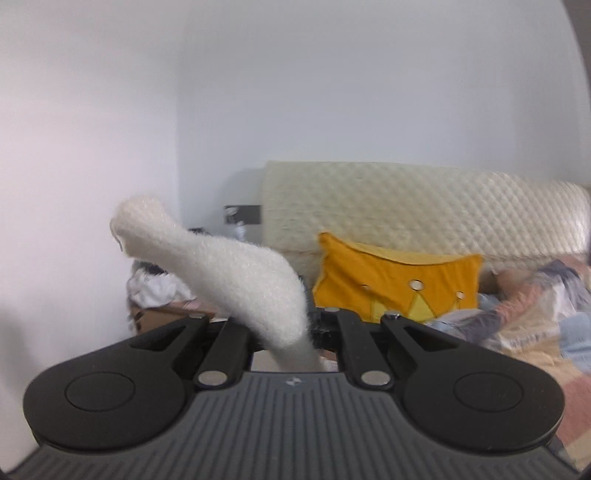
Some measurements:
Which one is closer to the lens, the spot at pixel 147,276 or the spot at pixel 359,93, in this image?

spot at pixel 147,276

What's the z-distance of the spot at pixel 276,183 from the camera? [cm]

112.6

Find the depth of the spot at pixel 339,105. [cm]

108.5

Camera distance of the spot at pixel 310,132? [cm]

112.9

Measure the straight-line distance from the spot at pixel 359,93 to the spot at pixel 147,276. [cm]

112.4

